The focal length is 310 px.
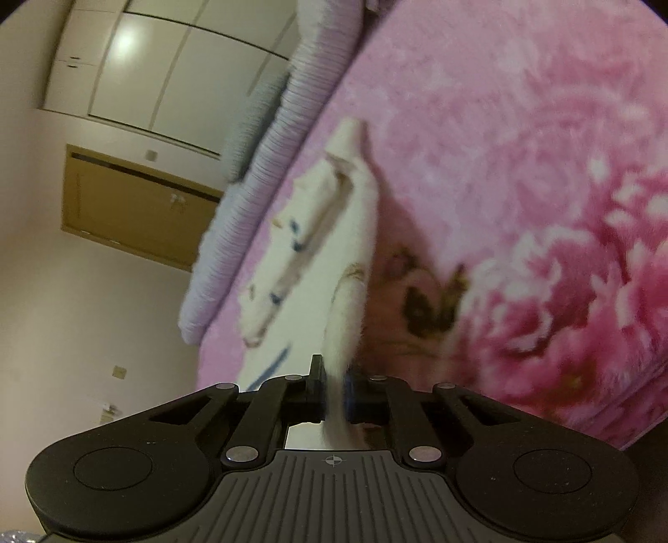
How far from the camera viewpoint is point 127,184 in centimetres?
192.3

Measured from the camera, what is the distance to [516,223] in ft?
0.584

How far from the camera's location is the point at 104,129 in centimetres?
161.1

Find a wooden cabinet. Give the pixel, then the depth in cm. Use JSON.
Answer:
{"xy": [133, 205], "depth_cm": 204.9}

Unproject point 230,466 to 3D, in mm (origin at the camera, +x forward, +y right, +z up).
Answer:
(53, -21, -36)

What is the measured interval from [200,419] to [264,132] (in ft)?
2.935

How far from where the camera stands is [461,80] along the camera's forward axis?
0.867 feet

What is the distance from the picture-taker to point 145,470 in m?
0.044

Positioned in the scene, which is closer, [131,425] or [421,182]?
[131,425]

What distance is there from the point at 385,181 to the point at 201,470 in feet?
1.196

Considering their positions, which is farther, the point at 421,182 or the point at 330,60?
the point at 330,60

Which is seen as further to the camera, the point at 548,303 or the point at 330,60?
the point at 330,60

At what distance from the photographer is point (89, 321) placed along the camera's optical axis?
1704 mm

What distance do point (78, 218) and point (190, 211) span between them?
1181 mm

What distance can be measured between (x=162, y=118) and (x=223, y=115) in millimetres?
476

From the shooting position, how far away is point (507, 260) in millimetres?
179

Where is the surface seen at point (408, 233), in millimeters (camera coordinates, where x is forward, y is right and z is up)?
(281, 67, 53)

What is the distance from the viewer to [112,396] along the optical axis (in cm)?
151.1
